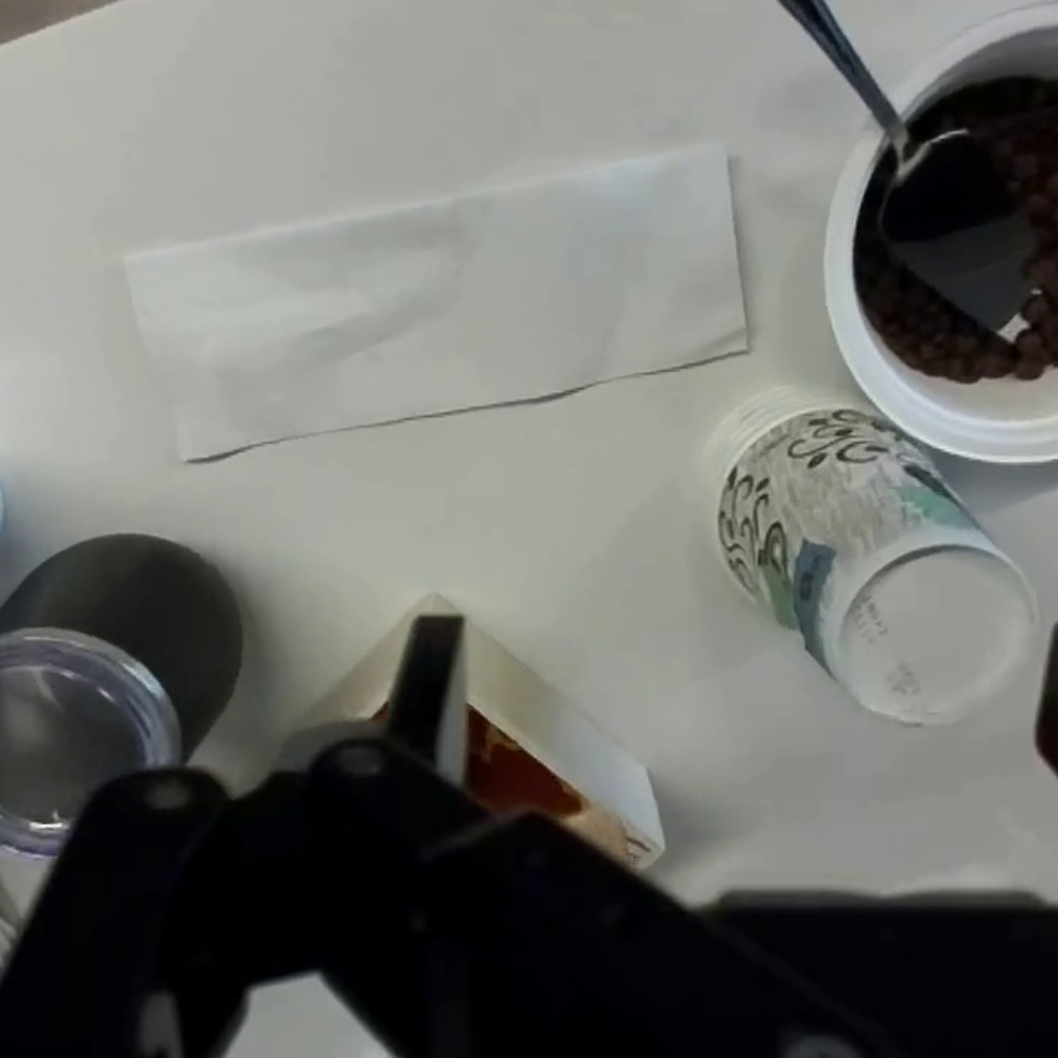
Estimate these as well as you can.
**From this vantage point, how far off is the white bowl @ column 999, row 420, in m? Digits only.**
0.415

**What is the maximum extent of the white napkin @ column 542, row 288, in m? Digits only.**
0.233

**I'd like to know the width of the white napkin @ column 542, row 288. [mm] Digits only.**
80

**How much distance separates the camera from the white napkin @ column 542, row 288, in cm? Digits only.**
42.2

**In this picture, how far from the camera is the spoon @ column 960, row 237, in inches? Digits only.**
15.5

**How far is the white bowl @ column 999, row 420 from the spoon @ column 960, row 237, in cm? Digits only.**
7.2

